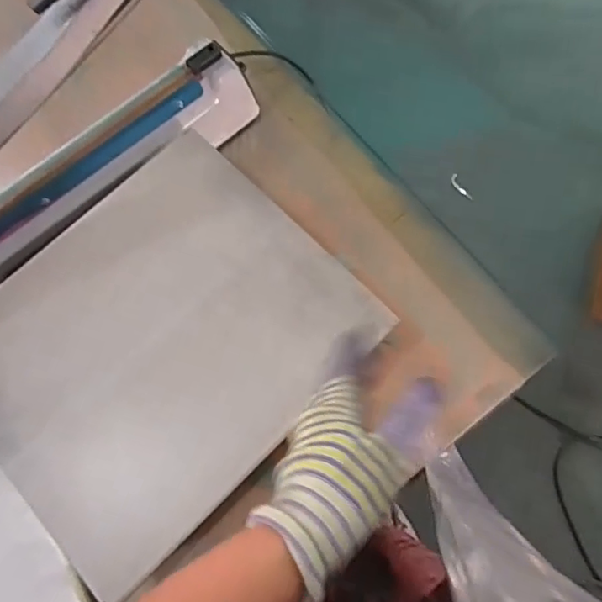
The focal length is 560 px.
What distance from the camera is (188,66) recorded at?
0.58 metres

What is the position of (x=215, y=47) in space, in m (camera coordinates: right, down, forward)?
(-0.092, -0.275, 0.585)

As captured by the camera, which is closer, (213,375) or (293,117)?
(213,375)

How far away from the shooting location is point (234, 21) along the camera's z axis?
2.368ft

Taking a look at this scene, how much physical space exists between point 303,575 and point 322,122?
0.49 meters

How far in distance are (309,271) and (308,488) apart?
0.27 m

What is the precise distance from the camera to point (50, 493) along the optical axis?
49.5cm

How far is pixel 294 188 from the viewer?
2.072 ft

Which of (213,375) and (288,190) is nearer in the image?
(213,375)

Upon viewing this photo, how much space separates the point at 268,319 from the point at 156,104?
26.8 centimetres

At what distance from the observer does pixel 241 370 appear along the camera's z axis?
1.726ft

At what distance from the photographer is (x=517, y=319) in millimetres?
581

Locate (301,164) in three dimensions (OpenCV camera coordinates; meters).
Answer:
(0.000, -0.158, 0.631)

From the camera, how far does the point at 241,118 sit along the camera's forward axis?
0.63m

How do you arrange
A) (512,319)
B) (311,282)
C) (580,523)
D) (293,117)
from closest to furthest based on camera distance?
(311,282)
(512,319)
(293,117)
(580,523)

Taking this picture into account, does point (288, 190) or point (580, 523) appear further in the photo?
point (580, 523)

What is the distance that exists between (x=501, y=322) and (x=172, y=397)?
34.1cm

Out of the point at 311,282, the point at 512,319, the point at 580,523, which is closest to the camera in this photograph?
the point at 311,282

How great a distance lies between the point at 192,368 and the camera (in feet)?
1.74

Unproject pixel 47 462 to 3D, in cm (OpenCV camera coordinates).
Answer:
(-22.7, 14.4, 50.2)

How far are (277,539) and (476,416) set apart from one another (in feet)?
1.11

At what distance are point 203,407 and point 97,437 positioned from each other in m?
0.10

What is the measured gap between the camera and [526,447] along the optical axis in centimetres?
123.9
